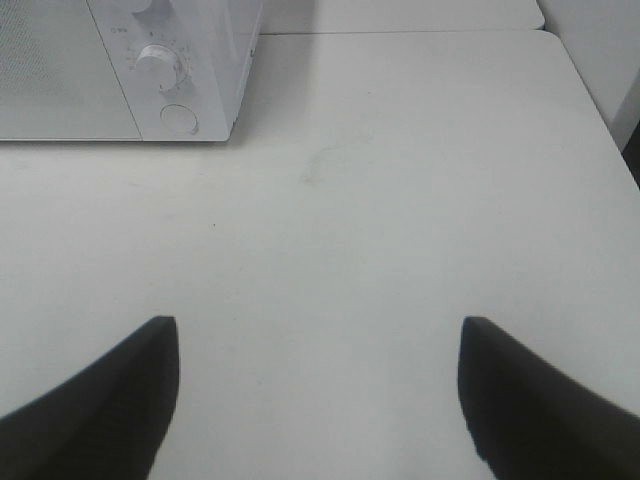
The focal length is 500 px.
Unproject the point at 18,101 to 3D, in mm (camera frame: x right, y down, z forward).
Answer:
(-301, -119, 503)

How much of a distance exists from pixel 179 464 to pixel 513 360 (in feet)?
1.00

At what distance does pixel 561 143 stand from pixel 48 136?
1.779ft

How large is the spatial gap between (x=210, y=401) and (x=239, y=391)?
0.070 feet

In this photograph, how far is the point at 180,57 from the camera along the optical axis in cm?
45.2

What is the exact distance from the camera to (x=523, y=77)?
0.61 meters

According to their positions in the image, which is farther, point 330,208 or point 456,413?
point 330,208

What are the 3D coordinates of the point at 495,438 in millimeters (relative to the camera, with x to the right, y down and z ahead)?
(35, 44, 101)

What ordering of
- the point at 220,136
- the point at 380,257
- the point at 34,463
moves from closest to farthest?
the point at 34,463
the point at 380,257
the point at 220,136

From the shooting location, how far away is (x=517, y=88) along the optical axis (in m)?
0.59

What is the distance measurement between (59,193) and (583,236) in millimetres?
501

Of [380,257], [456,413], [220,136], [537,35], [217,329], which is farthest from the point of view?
[537,35]

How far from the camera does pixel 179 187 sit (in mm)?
506

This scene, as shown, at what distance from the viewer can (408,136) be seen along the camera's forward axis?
54.4cm

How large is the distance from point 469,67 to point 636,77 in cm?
18.4

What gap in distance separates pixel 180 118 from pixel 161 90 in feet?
0.16

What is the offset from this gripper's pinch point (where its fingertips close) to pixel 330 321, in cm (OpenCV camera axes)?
(0.8, 4.9, 27.8)

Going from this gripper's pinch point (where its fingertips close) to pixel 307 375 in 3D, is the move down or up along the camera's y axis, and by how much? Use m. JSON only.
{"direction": "down", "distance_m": 0.083}

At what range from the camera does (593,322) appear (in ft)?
1.28

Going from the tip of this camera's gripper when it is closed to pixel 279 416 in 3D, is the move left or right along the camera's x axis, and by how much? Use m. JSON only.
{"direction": "left", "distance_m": 0.029}

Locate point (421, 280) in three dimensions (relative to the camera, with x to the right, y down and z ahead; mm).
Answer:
(86, 50, 422)

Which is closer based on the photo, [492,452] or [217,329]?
[492,452]

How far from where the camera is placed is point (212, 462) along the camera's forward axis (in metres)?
0.34

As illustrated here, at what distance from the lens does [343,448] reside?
1.104 ft

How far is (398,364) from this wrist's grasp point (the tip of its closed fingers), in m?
0.27

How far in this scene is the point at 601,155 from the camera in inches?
20.30

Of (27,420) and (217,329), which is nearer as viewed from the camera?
(27,420)
